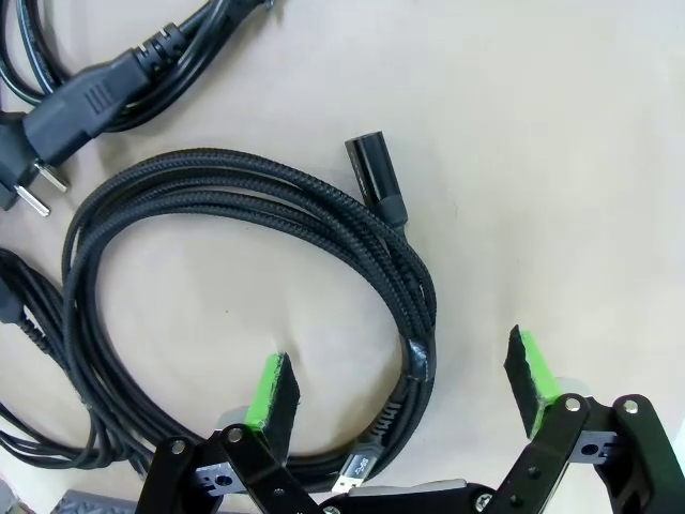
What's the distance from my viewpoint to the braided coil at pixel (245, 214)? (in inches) Roughly 5.1 in.
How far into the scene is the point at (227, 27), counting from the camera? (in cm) Roughly 10.5 cm.
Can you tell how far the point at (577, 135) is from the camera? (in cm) Roughly 12.5 cm.
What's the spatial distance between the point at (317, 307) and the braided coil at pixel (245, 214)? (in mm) Roughly 47 mm.
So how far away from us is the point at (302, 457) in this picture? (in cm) Roughly 18.2 cm.
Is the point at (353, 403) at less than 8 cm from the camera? No.
